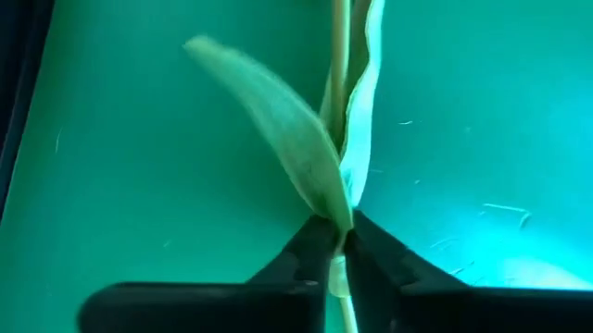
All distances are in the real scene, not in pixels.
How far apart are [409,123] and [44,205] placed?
121 mm

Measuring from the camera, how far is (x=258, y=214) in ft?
0.337

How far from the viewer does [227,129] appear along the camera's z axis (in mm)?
92

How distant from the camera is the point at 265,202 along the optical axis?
101 mm

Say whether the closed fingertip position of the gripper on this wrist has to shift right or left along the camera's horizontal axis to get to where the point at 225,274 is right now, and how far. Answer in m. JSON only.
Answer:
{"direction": "left", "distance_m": 0.037}

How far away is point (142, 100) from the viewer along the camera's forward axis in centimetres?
8.8

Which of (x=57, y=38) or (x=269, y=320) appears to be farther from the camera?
(x=57, y=38)

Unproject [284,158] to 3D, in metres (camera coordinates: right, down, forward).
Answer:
(-0.004, -0.004, 0.093)

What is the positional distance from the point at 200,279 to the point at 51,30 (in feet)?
0.293

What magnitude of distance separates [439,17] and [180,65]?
0.076 metres

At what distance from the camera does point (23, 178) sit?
93mm

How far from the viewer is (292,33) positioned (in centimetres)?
8.5

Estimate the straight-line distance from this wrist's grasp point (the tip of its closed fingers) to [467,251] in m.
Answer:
0.055

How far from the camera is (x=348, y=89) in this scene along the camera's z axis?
9.0 cm

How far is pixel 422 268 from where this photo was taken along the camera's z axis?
0.064m

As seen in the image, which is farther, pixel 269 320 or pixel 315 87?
pixel 315 87

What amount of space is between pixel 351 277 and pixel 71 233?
94 millimetres

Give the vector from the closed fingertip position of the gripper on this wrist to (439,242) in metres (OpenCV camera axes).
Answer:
(0.042, 0.008, 0.001)

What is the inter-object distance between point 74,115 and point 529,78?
14.0cm

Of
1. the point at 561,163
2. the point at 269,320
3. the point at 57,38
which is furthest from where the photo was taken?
the point at 561,163

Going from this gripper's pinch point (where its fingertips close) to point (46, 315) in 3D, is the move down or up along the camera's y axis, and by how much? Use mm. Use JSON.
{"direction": "down", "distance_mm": 35}

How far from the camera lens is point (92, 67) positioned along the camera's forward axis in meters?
0.084

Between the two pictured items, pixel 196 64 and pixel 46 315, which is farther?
pixel 46 315

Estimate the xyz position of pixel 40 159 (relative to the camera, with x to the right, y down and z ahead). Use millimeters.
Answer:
(-80, -3, 91)

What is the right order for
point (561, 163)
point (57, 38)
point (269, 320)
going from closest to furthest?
point (269, 320), point (57, 38), point (561, 163)

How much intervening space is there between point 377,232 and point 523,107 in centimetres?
6.6

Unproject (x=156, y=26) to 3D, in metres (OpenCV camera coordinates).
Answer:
(-0.039, -0.040, 0.082)
